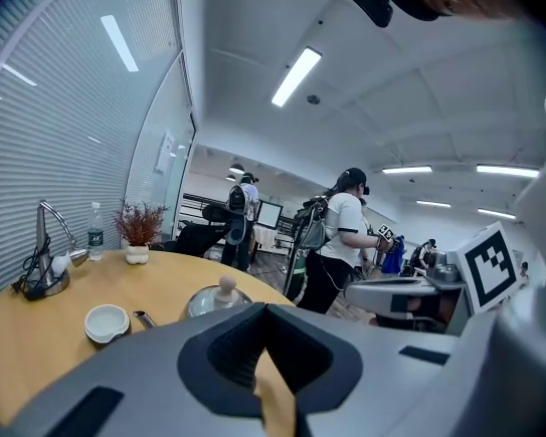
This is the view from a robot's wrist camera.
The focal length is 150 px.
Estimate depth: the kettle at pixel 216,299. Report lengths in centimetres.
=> approximately 17.6 cm
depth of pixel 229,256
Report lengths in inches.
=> approximately 88.4 in
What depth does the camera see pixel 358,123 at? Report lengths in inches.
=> approximately 120.9 in
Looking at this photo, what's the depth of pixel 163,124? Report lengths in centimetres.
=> approximately 119.4 cm
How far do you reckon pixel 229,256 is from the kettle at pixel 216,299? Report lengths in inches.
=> approximately 86.9 in
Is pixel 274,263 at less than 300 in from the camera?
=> yes
